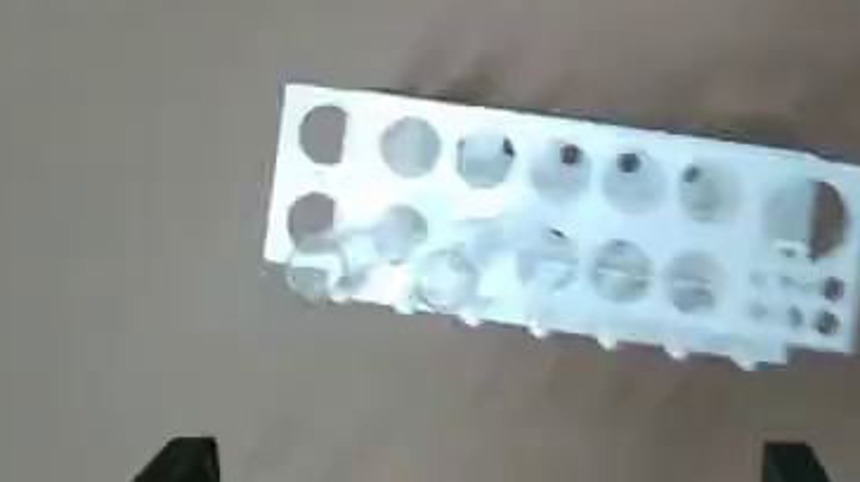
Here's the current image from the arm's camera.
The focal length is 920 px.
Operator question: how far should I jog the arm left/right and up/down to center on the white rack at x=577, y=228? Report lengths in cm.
right 1.7, up 0.0
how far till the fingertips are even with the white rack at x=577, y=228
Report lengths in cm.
18.9
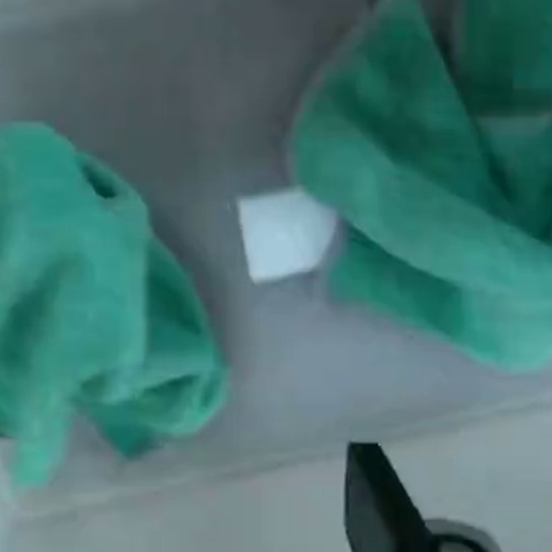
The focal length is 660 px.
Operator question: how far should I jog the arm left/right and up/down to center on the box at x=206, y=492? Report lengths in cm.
right 1.3, down 8.1
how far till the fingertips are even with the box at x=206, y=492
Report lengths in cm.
13.0
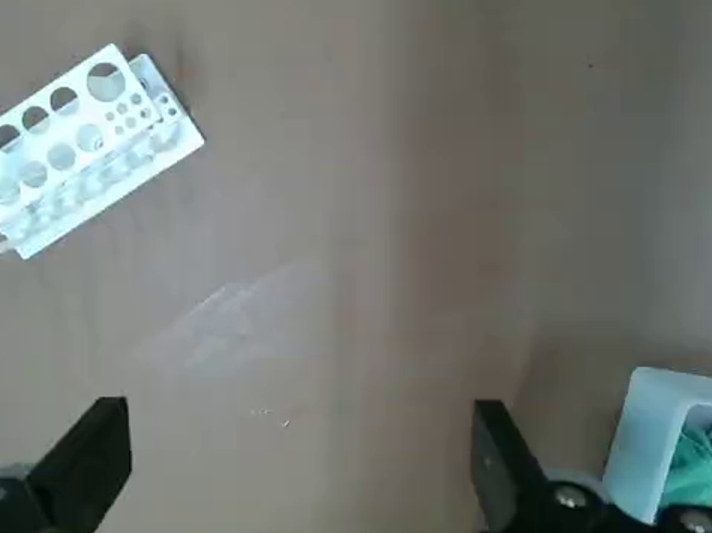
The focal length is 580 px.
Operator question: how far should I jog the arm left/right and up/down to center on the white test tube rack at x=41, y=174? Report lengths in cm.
left 23.5, up 4.7
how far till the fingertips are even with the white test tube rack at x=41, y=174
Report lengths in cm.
31.7
